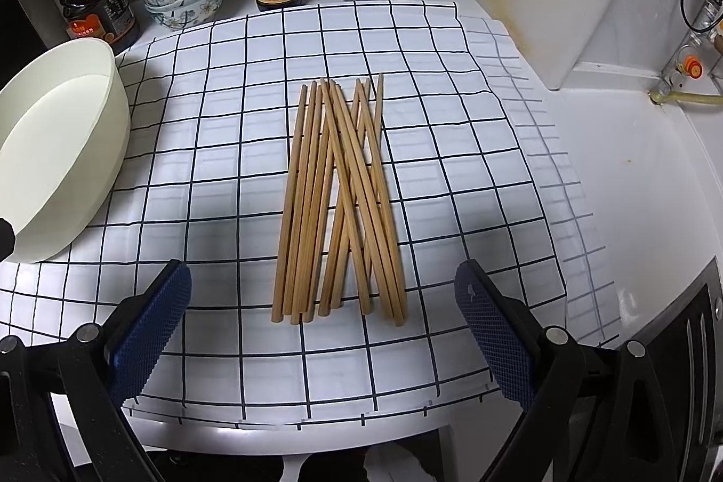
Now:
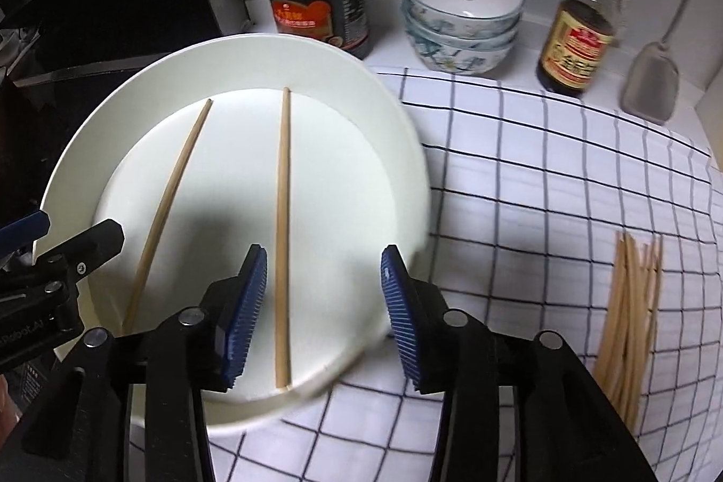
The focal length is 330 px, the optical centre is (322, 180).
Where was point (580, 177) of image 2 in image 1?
[278, 58]
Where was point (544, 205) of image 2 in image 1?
[242, 83]
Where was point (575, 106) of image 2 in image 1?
[274, 14]
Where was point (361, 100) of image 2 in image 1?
[106, 61]
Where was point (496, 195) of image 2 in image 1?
[204, 89]
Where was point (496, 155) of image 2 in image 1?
[207, 67]
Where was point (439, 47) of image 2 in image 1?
[162, 15]
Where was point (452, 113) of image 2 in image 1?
[176, 52]
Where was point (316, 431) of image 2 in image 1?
[100, 262]
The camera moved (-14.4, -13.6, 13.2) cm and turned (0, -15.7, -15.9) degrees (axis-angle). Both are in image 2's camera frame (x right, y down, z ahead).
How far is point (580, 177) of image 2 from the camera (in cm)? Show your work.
Same point in image 1: (278, 58)
Lens distortion: too large to triangulate
Depth ≈ 23.1 cm
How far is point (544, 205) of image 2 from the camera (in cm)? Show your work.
Same point in image 1: (242, 83)
Lens distortion: too large to triangulate
Depth ≈ 22.7 cm
